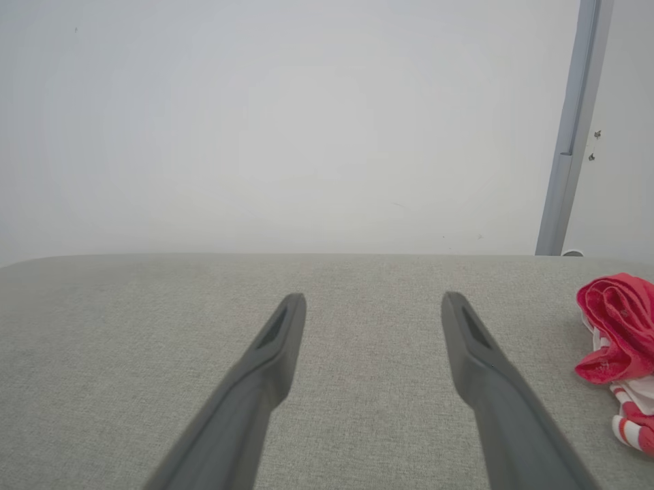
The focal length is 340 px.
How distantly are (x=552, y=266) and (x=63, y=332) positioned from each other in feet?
1.87

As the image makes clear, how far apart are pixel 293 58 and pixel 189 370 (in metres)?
0.48

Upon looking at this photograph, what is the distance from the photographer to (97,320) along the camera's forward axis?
16.09 inches

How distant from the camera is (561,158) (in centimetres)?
53.9

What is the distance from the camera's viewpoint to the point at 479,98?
1.698ft

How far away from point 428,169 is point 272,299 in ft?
1.21

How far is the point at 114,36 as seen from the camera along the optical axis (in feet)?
1.89

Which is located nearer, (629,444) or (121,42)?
(629,444)

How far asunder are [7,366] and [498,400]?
1.527 feet

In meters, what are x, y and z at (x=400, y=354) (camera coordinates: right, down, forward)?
(0.065, 0.097, 0.290)

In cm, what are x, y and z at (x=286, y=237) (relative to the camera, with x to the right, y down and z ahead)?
(-8.0, -1.5, 70.2)

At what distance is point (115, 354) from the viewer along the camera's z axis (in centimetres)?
34.7

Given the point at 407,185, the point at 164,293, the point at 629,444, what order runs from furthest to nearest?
the point at 407,185 → the point at 164,293 → the point at 629,444

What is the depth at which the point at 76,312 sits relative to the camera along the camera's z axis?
1.422 ft

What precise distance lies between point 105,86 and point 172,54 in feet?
0.48

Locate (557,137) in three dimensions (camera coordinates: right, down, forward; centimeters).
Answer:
(38.7, -18.2, 52.0)

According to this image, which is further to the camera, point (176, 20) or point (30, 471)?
point (176, 20)

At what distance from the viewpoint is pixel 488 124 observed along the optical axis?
1.743ft

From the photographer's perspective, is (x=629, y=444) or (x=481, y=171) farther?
(x=481, y=171)

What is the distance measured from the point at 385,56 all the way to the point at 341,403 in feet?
1.65

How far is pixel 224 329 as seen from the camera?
355 millimetres

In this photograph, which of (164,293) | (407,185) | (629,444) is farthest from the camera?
(407,185)

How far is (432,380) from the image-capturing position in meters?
0.26
